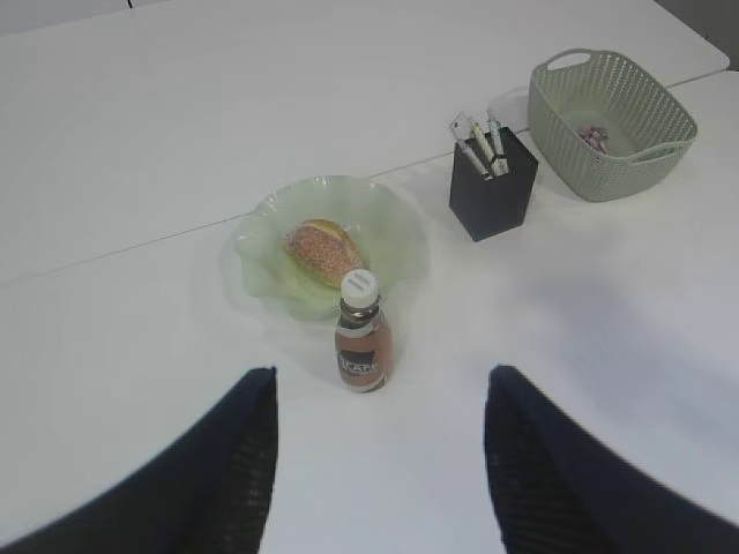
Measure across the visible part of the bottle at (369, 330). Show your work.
Actual span ≈ 5.0 cm
Endpoints: (336, 332), (389, 329)
Span in pixels = sqrt((389 - 336)^2 + (332 - 329)^2) = 53 px
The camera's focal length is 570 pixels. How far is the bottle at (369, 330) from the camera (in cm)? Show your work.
Distance from the camera = focal length * actual span / span in pixels = 570 * 5.0 / 53 = 53.8 cm
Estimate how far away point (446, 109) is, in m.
0.882
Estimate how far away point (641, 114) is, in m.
0.793
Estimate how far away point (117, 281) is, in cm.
70.5
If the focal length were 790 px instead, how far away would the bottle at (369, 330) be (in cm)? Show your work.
Distance from the camera = focal length * actual span / span in pixels = 790 * 5.0 / 53 = 74.5 cm
